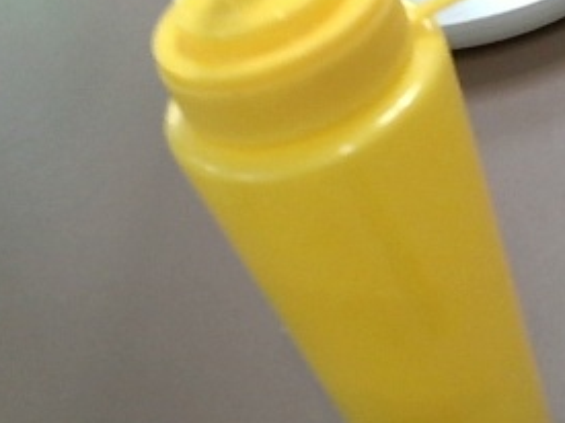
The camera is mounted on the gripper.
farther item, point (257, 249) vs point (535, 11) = point (535, 11)
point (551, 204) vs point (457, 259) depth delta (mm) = 137
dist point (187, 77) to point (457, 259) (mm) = 54
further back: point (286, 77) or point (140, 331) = point (140, 331)
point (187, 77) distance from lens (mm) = 107
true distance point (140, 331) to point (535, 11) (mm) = 201
